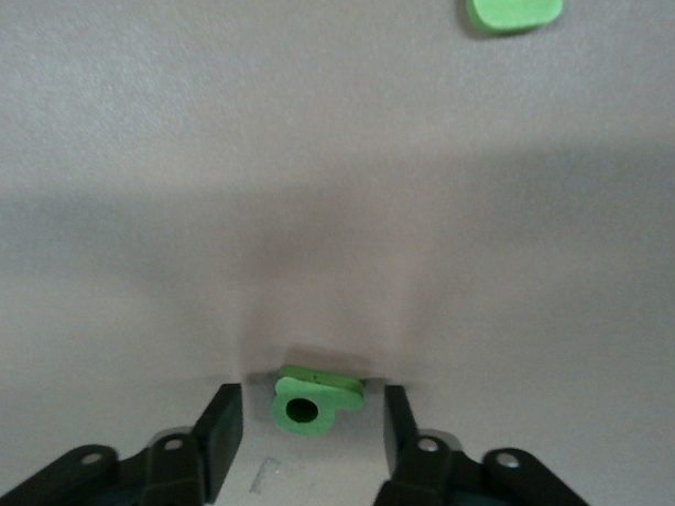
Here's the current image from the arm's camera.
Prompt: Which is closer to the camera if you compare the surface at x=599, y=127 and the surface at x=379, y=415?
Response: the surface at x=599, y=127

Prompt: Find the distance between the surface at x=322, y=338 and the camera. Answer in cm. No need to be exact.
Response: 15 cm

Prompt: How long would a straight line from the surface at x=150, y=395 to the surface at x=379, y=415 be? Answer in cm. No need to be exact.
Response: 9 cm

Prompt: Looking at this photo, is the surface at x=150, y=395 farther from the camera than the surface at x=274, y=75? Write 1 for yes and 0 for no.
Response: 1

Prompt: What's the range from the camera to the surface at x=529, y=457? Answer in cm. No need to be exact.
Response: 11 cm

